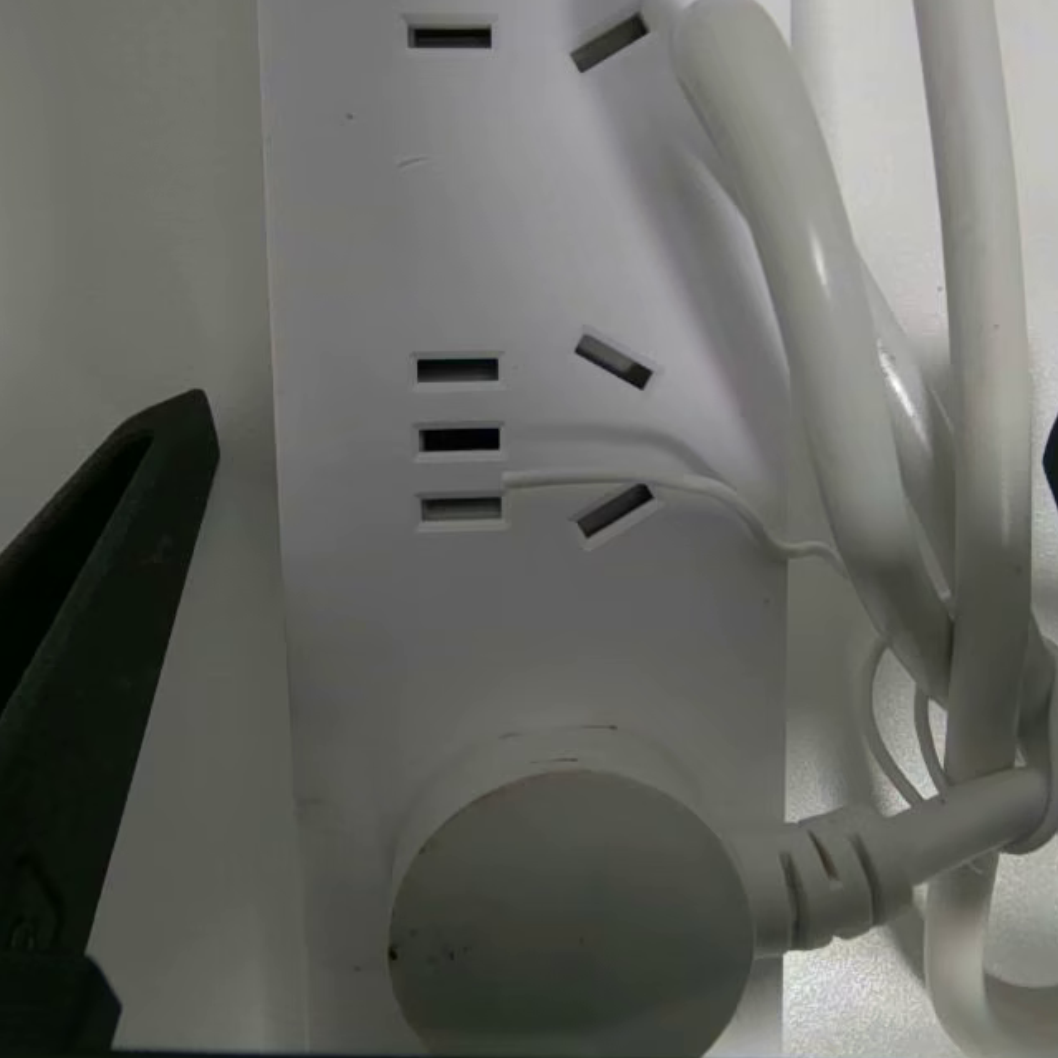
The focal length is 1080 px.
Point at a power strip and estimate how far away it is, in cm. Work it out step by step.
Pixel: (514, 274)
Edges: (280, 469), (783, 465)
Apparent span = √((783 - 280)² + (469 - 465)²) = 503 px
Actual span ≈ 5.1 cm
Depth = focal length × actual span / apparent span = 1080 × 5.1 / 503 = 11.0 cm
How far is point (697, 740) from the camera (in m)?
0.112
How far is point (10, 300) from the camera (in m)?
0.139
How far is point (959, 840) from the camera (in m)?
0.112
